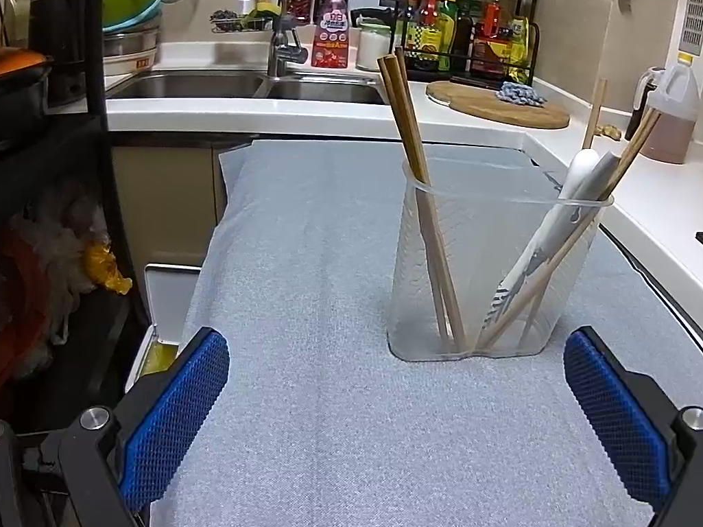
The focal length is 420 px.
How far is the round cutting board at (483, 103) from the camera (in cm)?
96.4
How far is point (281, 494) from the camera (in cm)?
20.7
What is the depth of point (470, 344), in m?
0.33
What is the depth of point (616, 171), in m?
0.27
